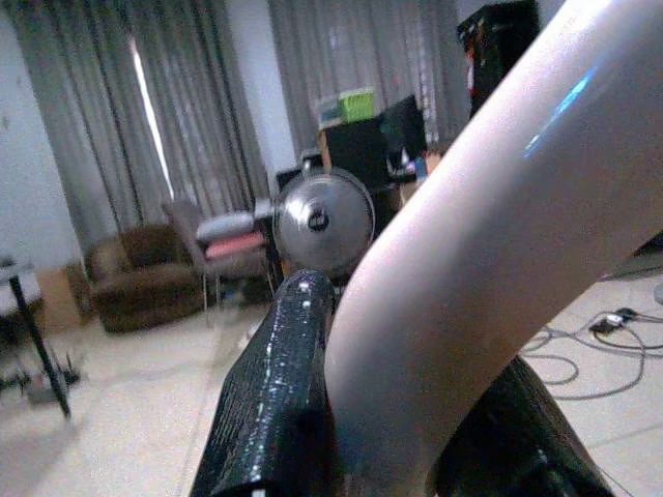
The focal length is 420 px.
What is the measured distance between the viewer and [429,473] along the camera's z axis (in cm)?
6.4

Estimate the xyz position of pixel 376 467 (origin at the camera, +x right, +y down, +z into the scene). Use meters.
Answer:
(0.007, 0.033, 0.062)

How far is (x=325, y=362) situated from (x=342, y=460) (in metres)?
0.01

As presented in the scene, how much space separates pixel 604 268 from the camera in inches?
2.79

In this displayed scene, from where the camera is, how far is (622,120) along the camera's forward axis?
6.0 centimetres

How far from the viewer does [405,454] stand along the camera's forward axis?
61mm

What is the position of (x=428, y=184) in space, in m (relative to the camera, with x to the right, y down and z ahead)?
(0.016, -0.010, 0.069)

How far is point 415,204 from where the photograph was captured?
0.07m

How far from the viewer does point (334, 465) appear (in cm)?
6.1

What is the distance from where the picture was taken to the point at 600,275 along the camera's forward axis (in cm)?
7.2

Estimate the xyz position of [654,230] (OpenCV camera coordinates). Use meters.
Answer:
(0.054, -0.002, 0.069)

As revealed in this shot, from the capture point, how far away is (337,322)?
0.06 meters

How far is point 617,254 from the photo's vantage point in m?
0.07
